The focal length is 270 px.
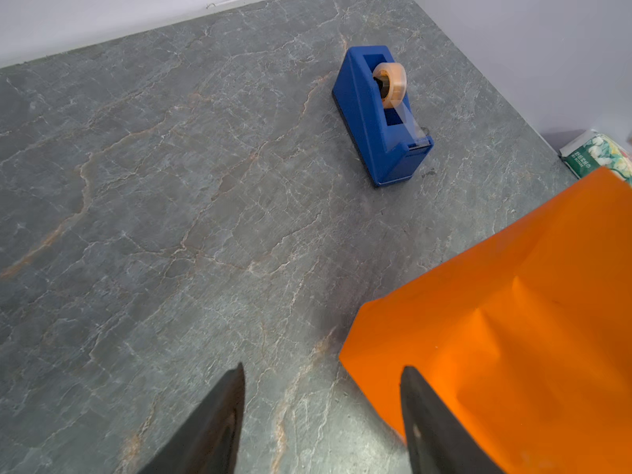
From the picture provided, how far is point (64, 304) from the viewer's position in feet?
0.735

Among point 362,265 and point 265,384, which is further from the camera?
point 362,265

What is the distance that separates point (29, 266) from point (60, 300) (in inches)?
1.53

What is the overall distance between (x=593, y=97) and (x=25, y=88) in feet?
2.595

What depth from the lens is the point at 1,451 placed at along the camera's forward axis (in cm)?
18.9

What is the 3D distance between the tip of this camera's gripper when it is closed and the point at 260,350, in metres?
0.171

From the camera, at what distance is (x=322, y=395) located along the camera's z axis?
0.826 ft

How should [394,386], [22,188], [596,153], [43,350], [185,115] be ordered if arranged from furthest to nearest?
[596,153] > [185,115] > [22,188] > [43,350] > [394,386]

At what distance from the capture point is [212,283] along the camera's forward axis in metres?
0.258

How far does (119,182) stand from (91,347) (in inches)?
5.63

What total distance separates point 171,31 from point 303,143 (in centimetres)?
21.9

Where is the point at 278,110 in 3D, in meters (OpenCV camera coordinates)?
(-0.048, -0.154, 0.344)

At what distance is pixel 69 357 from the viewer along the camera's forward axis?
21.4 cm

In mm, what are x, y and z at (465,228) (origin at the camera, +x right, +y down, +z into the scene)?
(203, -11, 362)

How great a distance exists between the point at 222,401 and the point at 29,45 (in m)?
0.421

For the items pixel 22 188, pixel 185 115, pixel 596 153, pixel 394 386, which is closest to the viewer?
pixel 394 386

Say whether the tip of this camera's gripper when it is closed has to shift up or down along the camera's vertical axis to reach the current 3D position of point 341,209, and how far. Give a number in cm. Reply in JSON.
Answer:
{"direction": "up", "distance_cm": 8.0}

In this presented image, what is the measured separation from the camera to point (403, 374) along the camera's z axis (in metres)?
0.092

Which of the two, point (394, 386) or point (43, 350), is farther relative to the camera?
point (43, 350)

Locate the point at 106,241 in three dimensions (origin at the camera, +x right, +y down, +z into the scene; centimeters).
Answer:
(-19.3, 0.4, 24.6)

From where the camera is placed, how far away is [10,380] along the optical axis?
201 mm

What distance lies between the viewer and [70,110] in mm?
276

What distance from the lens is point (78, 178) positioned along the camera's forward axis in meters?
0.257

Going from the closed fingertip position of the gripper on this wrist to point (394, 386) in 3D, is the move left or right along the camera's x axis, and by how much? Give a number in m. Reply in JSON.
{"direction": "right", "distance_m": 0.057}

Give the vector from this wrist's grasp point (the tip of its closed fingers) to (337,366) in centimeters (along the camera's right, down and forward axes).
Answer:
(2.2, 6.9, 16.8)

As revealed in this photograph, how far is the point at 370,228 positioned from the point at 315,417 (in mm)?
192

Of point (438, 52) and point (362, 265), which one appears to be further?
point (438, 52)
